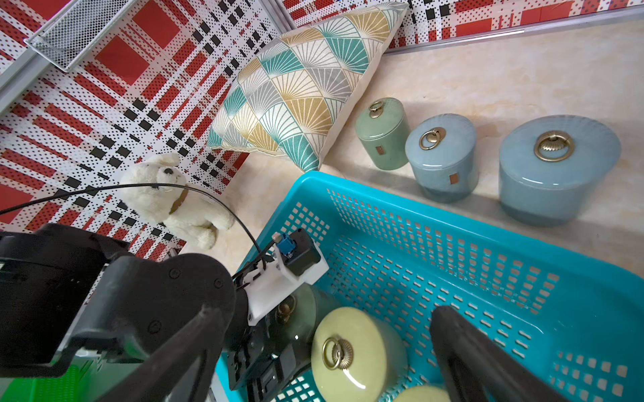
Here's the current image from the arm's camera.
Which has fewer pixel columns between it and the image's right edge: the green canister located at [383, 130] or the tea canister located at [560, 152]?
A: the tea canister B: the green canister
A
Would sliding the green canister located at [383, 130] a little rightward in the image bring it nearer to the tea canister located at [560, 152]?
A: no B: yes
B
